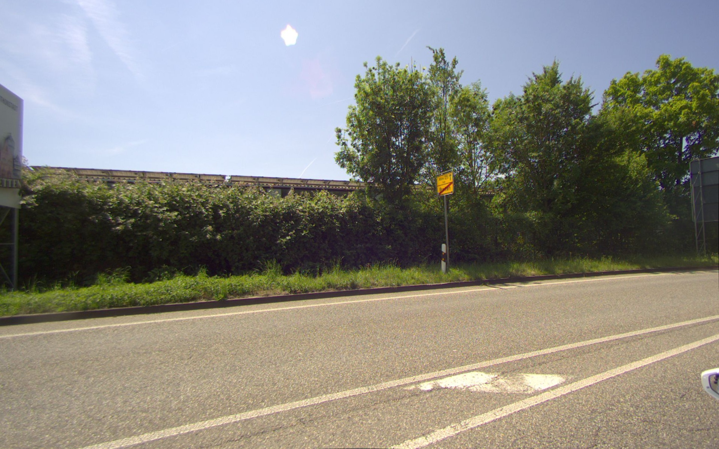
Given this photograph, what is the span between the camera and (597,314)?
21.1 feet

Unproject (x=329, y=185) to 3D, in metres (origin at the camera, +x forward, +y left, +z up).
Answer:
(26.37, 2.36, 2.88)

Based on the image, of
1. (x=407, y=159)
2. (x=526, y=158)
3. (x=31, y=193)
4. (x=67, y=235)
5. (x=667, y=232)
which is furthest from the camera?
(x=667, y=232)

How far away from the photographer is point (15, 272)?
8.35 metres

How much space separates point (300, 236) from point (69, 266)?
5786mm

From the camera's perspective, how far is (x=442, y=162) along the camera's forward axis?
14425mm

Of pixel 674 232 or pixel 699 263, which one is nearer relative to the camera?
pixel 699 263

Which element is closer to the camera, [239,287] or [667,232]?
[239,287]

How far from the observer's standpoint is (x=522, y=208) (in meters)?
18.3

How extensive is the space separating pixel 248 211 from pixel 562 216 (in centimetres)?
1709

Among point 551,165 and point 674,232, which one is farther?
point 674,232

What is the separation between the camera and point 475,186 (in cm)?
1786

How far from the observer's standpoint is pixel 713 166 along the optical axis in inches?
828

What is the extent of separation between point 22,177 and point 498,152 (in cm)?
1816

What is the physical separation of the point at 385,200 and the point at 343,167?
2.13 m

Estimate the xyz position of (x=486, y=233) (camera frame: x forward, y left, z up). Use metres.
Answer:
(15.32, -5.15, -0.25)

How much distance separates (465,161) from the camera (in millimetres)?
17863

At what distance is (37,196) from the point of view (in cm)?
832

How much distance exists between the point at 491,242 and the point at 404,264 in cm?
562

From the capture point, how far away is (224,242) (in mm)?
9758

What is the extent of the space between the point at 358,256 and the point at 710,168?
73.8 ft

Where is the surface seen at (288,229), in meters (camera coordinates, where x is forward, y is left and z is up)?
(11.00, 2.20, -0.07)

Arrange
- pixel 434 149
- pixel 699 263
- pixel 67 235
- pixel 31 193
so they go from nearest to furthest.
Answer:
1. pixel 31 193
2. pixel 67 235
3. pixel 434 149
4. pixel 699 263
